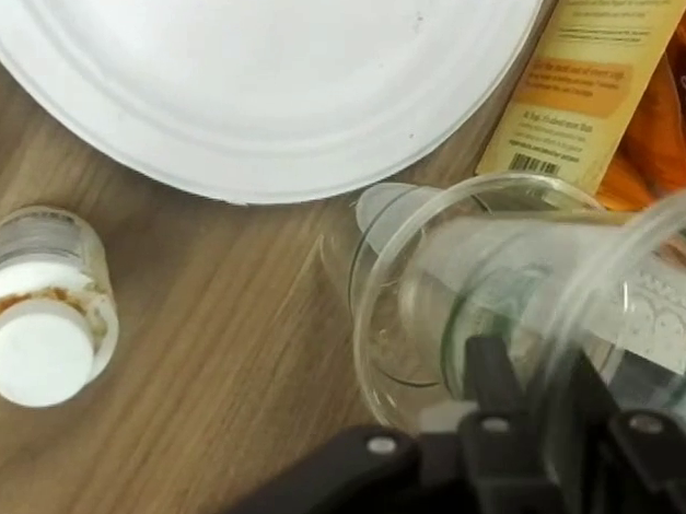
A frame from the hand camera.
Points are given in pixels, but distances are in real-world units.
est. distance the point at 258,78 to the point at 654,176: 16.0 centimeters
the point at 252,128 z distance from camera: 30.1 centimeters
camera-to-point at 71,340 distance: 21.3 centimeters
